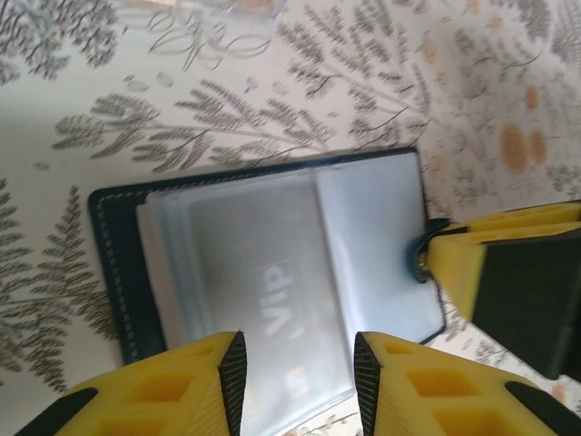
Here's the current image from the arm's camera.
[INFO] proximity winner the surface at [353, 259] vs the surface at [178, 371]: The surface at [178, 371].
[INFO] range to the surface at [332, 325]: 14.6 cm.
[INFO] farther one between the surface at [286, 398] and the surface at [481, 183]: The surface at [481, 183].
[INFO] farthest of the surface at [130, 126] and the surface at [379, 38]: The surface at [379, 38].
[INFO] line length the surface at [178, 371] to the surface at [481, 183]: 22.5 cm.
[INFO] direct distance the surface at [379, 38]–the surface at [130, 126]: 13.8 cm.
